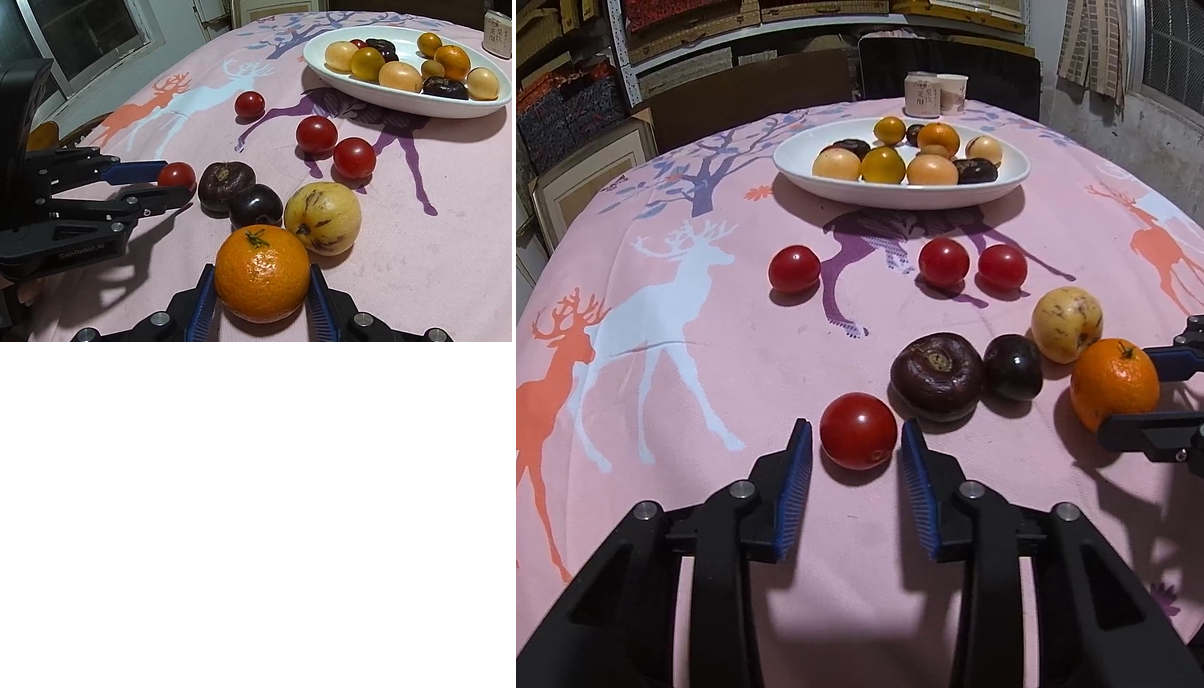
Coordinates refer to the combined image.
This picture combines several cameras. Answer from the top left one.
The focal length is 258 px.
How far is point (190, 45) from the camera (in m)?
1.28
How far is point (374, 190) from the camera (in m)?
0.16
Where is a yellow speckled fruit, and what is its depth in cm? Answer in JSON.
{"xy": [322, 219], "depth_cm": 11.8}
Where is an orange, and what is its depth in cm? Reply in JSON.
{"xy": [262, 273], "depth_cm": 9.8}
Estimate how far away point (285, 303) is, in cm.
9.9
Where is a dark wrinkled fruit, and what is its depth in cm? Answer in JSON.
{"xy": [226, 185], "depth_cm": 17.1}
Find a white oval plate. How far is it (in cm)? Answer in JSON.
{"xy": [387, 101], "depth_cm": 18.0}
